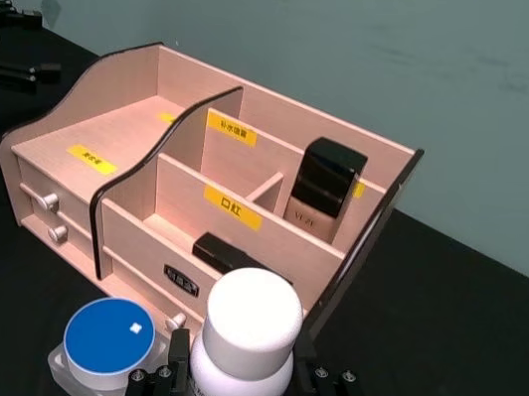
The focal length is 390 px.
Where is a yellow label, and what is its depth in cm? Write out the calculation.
Location: (212, 195)
Endpoints: (205, 189), (261, 225)
Apparent span = √((261 - 205)² + (225 - 189)²) = 67 px
Physical span ≈ 5.0 cm
Depth = focal length · physical span / apparent span = 390 · 5.0 / 67 = 29.1 cm
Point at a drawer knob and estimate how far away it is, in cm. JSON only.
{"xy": [58, 234], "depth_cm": 33.4}
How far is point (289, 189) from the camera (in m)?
0.317
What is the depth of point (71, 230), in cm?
33.4
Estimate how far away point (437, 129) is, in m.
0.424
